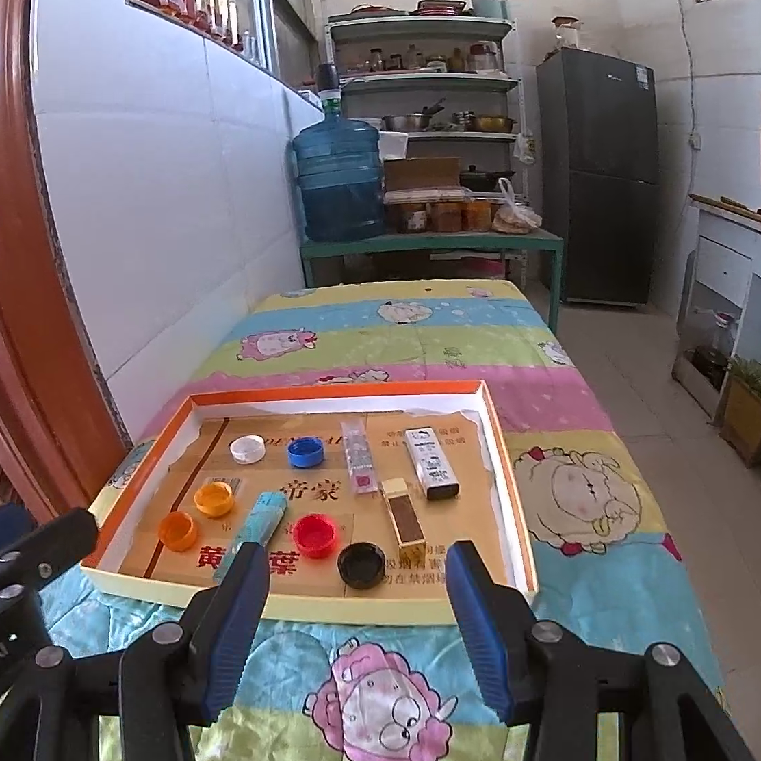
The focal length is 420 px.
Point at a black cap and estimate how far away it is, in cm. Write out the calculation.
Location: (361, 565)
Endpoints: (337, 566), (386, 566)
Size in pixels = 386 - 337 = 49 px
True size ≈ 3.1 cm
Depth = focal length × true size / size in pixels = 420 × 3.1 / 49 = 26.6 cm
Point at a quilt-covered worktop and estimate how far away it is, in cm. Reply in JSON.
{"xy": [365, 751], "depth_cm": 17.1}
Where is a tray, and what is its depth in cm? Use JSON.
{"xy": [503, 473], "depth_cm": 29.8}
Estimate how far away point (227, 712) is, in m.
0.191
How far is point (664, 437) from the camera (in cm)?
110.2
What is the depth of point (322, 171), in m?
1.075
